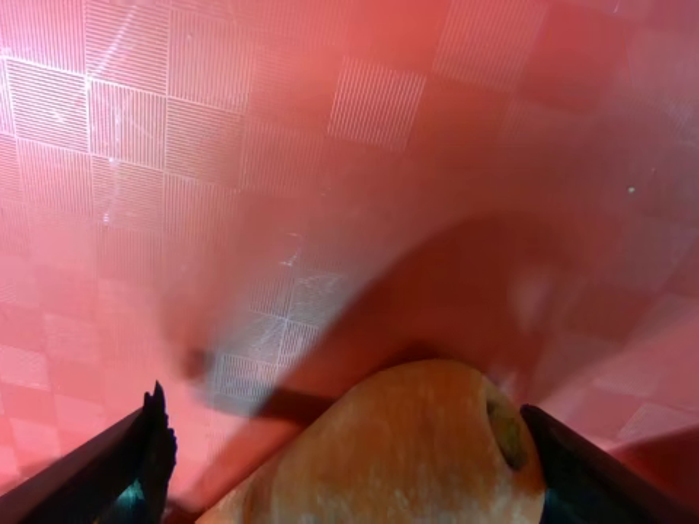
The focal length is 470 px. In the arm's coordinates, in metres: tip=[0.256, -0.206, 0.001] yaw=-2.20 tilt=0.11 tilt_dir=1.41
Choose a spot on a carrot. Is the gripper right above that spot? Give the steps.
Carrot: at (385, 451)
Spot straight below the gripper: (343, 397)
Offset right in the picture ≈ 0.009 m
Offset up in the picture ≈ 0.014 m, ignoring height (the point only appears below the landing spot because of the viewpoint)
Picture right, in the arm's axes = (cos(yaw), sin(yaw)) = (cos(-2.20), sin(-2.20)) = (-0.589, -0.808)
Picture up, in the arm's axes = (-sin(yaw), cos(yaw)) = (0.808, -0.589)
Move = offset right × picture right + offset up × picture up = 0.009 × (-0.589, -0.808) + 0.014 × (0.808, -0.589) = (0.006, -0.016) m
Target = tip + move = (0.256, -0.206) + (0.006, -0.016) = (0.262, -0.222) m
Distance to move = √(0.006² + (-0.016)²) = 0.017 m
Lined up (within 0.02 m)? 0.017 < 0.02, so yes
